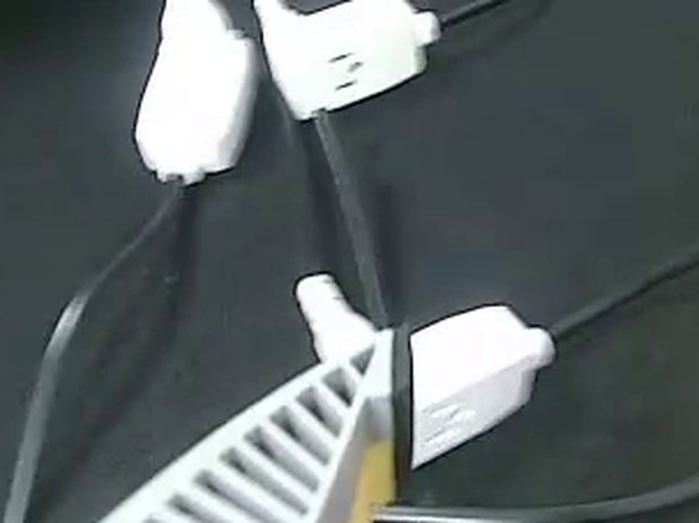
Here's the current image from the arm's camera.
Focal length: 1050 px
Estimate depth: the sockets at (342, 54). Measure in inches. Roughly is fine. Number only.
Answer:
14
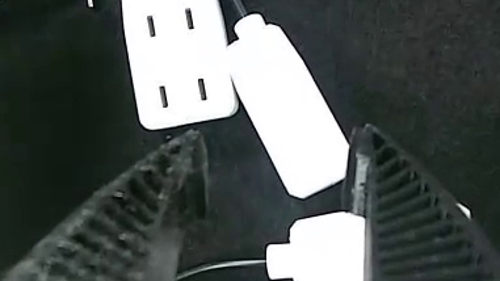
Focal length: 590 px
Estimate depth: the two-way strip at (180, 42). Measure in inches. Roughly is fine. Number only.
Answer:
7
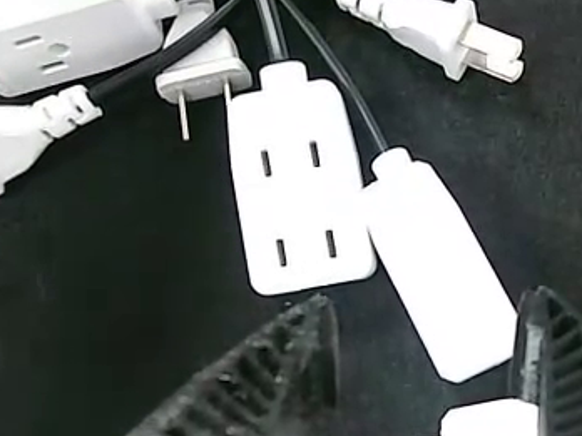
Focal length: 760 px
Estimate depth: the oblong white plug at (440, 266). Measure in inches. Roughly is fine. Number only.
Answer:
6
